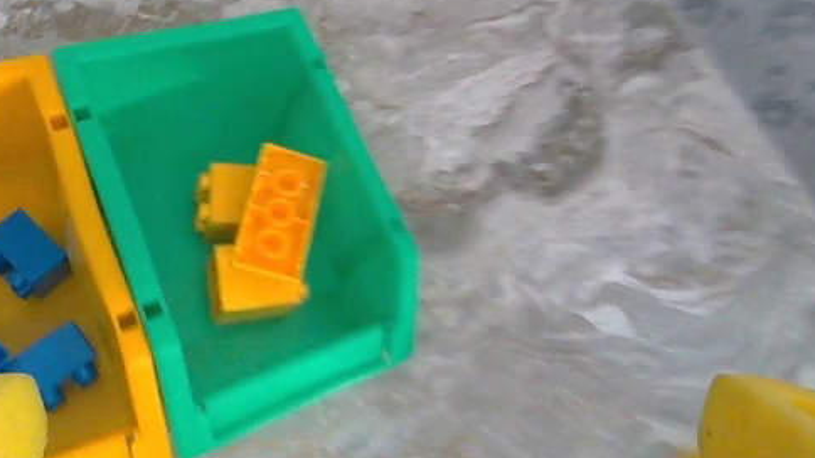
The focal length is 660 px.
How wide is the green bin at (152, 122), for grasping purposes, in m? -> 0.119 m
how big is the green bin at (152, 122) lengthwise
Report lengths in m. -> 0.182 m
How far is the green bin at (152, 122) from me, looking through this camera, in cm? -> 35.9 cm
